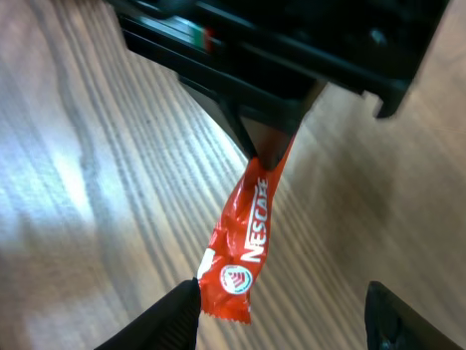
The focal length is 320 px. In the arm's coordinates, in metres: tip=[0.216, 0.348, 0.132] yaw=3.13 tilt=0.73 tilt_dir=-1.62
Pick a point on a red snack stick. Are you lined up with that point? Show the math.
Red snack stick: at (232, 274)
Where the gripper would land if it went straight down: (274, 286)
Gap right in the picture ≈ -0.021 m
Gap up in the picture ≈ 0.007 m
Picture right, in the arm's axes = (cos(yaw), sin(yaw)) = (cos(3.13), sin(3.13)) = (-1.000, 0.012)
Picture up, in the arm's axes = (-sin(yaw), cos(yaw)) = (-0.012, -1.000)
Move = gap right × picture right + gap up × picture up = -0.021 × (-1.000, 0.012) + 0.007 × (-0.012, -1.000) = (0.021, -0.007) m
Goal = tip + move = (0.216, 0.348) + (0.021, -0.007) = (0.237, 0.341) m
Length of the move = √(0.021² + (-0.007)²) = 0.022 m
Lined up (within 0.02 m)? 0.022 ≥ 0.02, so no
